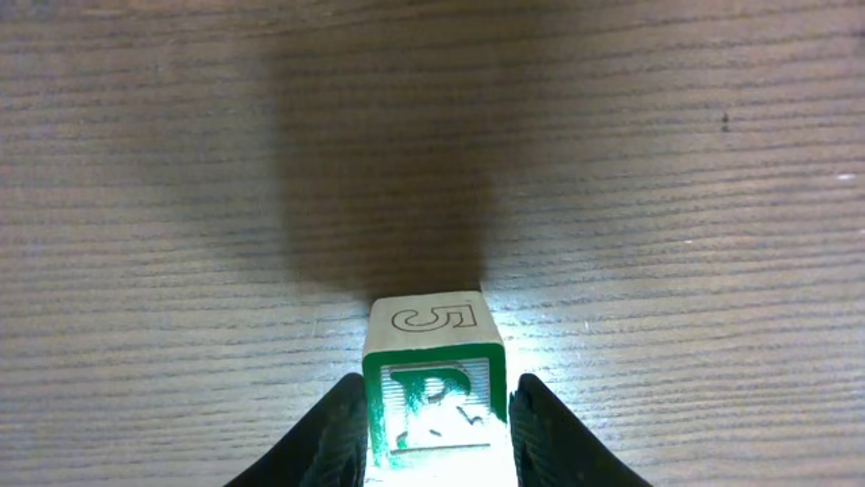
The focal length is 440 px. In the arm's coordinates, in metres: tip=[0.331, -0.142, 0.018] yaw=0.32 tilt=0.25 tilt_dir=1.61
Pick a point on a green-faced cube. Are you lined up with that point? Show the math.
Green-faced cube: at (434, 349)
Spot straight below the gripper: (431, 399)
Error right in the picture ≈ -0.001 m
Error up in the picture ≈ 0.014 m
Picture right, in the arm's axes = (cos(yaw), sin(yaw)) = (cos(0.32), sin(0.32)) = (0.949, 0.315)
Picture up, in the arm's axes = (-sin(yaw), cos(yaw)) = (-0.315, 0.949)
Move = error right · picture right + error up · picture up = -0.001 · (0.949, 0.315) + 0.014 · (-0.315, 0.949) = (-0.005, 0.013) m
New position = tip + move = (0.331, -0.142) + (-0.005, 0.013) = (0.326, -0.129) m
Length of the move = √((-0.005)² + 0.013²) = 0.014 m
Lined up (within 0.02 m)? 0.014 < 0.02, so yes
